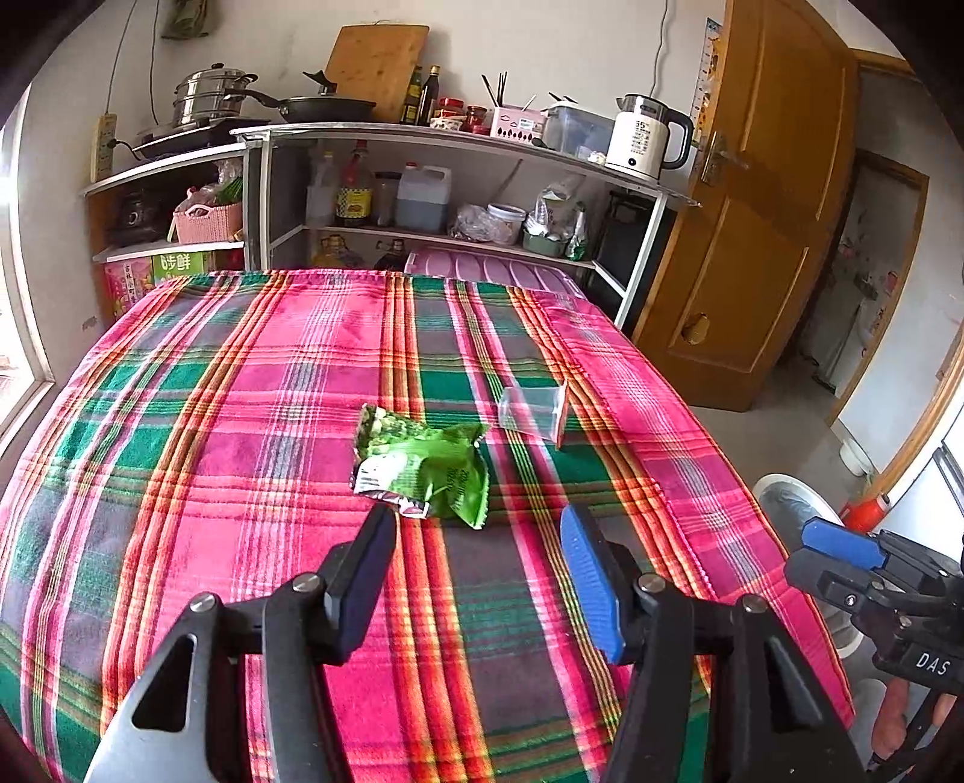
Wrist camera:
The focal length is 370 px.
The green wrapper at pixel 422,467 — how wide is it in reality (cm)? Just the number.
4.7
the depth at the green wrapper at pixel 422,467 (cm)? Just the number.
17.5
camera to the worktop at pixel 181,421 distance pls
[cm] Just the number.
18.6
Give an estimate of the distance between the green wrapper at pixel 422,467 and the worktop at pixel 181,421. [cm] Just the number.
16.8
